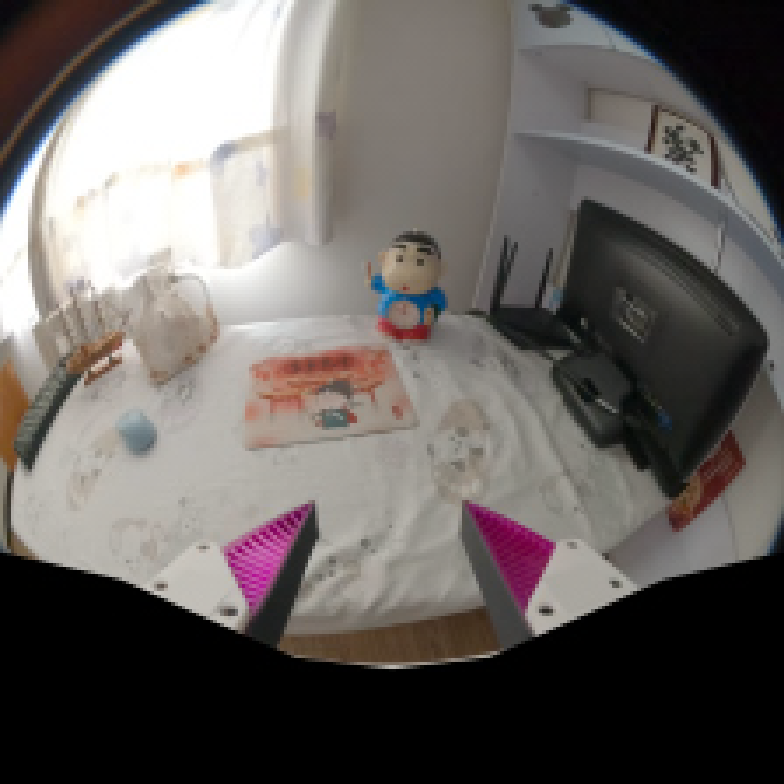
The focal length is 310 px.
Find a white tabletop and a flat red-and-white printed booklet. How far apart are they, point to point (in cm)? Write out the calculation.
White tabletop: pixel (386, 484), depth ≈ 38.7 cm
Flat red-and-white printed booklet: pixel (327, 393), depth ≈ 49.3 cm
Difference in the image plane ≈ 15.3 cm
Depth difference = 49.3 − 38.7 = 10.6 cm
Distance = √(difference in the image plane² + depth difference²) = √(15.3² + 10.6²) = 18.6 cm
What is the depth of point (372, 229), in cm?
73.4
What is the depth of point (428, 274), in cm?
50.9
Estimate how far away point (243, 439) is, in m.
0.41
